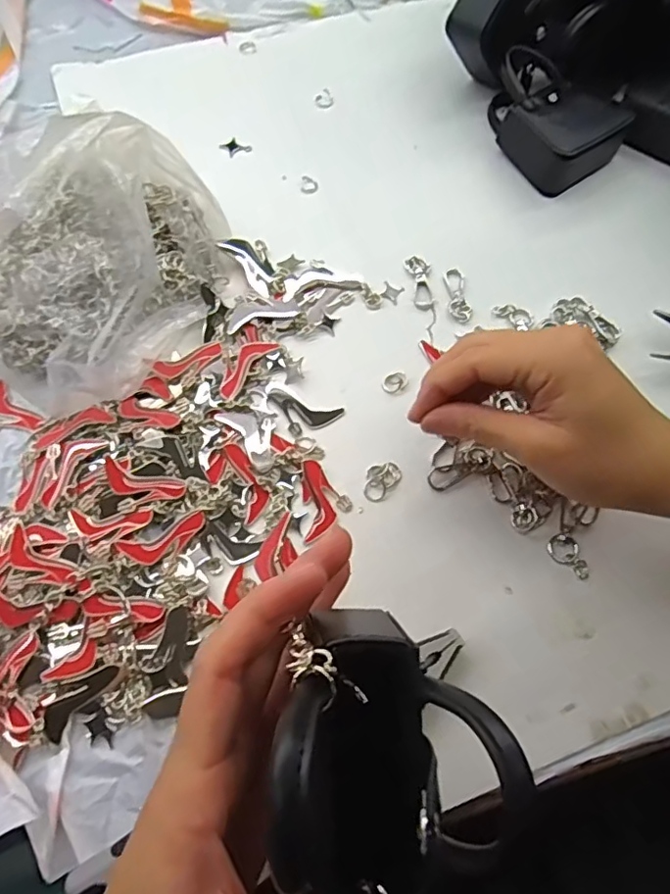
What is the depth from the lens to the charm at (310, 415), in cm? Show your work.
Opposite edges: (267, 393), (341, 417)
Real size parallel to the image plane ≈ 4.6 cm
Size in the image = √((341 − 267)² + (417 − 393)²) = 78 px
Focal length ≈ 570 px
Distance = focal length × real size ÷ size in the image = 570 × 4.6 ÷ 78 = 33.6 cm
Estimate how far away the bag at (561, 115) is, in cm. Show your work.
Opposite edges: (500, 66), (621, 145)
Real size parallel to the image plane ≈ 10.5 cm
Size in the image = √((621 − 500)² + (145 − 66)²) = 145 px
Distance = focal length × real size ÷ size in the image = 570 × 10.5 ÷ 145 = 41.3 cm
